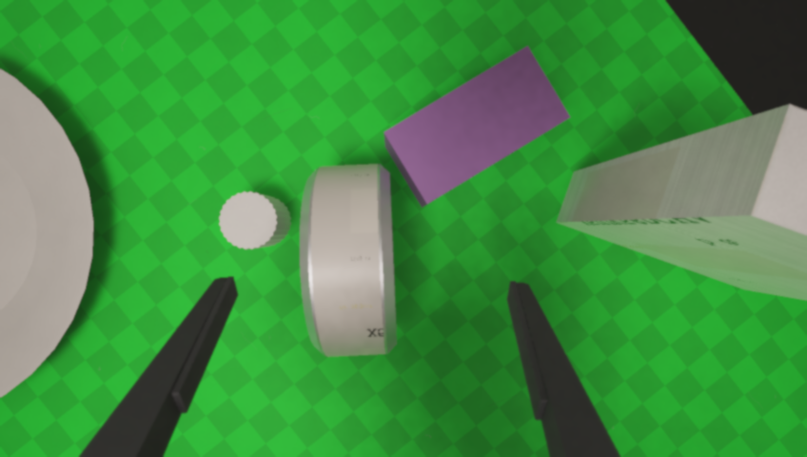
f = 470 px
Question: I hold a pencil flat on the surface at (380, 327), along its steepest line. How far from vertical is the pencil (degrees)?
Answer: 55

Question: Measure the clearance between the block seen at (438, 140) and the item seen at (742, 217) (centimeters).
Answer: 2.7

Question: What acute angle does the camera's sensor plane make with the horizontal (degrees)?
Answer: 1

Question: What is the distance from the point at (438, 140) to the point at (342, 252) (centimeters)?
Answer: 7.8

